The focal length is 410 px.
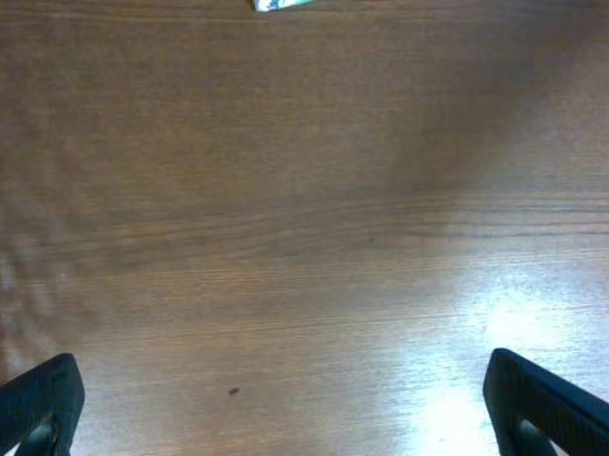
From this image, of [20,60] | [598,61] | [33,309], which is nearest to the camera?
[20,60]

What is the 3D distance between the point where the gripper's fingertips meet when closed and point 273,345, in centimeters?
25.3

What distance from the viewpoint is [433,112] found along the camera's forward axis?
316mm

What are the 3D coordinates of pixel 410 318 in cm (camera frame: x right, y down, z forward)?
(8.9, 7.7, 35.3)

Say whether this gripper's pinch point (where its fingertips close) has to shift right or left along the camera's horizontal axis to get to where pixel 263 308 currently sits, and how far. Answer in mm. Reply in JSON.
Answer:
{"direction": "left", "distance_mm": 28}

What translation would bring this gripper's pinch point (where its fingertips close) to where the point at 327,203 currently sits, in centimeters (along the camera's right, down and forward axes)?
(2.3, -5.3, 22.4)

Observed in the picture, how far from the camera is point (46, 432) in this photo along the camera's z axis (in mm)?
80

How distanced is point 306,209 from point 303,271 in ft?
0.16

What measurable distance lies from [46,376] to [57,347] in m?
0.28

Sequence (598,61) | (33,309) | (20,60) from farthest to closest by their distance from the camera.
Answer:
(598,61) > (33,309) > (20,60)

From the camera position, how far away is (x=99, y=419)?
33.1 centimetres

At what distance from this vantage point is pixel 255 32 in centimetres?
28.4

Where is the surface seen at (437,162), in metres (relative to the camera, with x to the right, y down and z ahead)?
(0.103, -0.051, 0.325)

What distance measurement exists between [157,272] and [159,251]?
0.02 metres

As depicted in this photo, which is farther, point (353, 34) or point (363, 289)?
point (363, 289)

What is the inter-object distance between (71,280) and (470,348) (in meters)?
0.34

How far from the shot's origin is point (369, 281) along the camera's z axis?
13.34 inches

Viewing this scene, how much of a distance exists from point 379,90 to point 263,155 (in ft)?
0.32

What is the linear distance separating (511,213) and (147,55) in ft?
1.00

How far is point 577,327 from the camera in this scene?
38.0 cm

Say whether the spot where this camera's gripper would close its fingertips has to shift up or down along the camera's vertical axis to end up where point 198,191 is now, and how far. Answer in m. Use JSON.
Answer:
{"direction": "up", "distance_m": 0.061}

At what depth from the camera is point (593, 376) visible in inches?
15.56

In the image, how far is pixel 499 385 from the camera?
0.303 feet

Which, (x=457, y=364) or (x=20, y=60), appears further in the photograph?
(x=457, y=364)

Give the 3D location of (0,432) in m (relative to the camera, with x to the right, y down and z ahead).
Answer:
(-0.052, 0.035, 0.067)

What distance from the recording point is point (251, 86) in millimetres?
292
